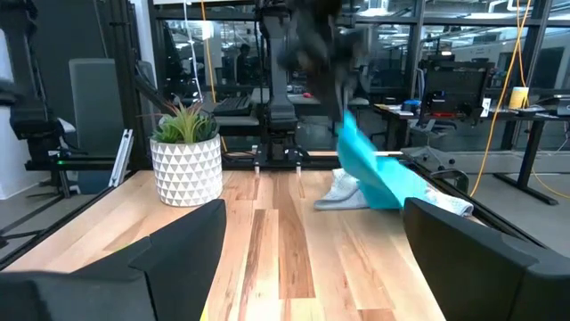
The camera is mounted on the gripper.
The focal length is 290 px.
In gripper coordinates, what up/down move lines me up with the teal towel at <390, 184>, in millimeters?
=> 134 millimeters down
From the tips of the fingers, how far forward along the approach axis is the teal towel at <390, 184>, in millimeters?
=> 313 millimeters
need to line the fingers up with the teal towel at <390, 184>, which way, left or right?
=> right
